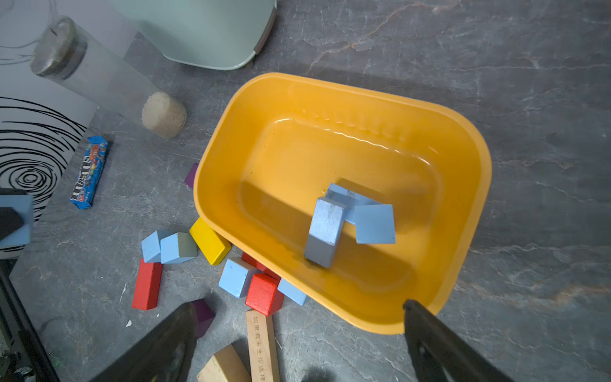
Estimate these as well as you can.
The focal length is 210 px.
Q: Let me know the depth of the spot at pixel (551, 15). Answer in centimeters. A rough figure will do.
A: ~21 cm
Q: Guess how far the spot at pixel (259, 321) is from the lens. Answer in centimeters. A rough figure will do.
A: ~22 cm
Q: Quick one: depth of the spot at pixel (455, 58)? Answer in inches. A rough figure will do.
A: ~9 in
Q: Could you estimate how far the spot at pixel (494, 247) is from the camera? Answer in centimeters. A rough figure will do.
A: ~18 cm
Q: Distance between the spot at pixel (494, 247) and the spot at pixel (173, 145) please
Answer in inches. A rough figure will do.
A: ~17 in
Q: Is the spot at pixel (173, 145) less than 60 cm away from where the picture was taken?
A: yes
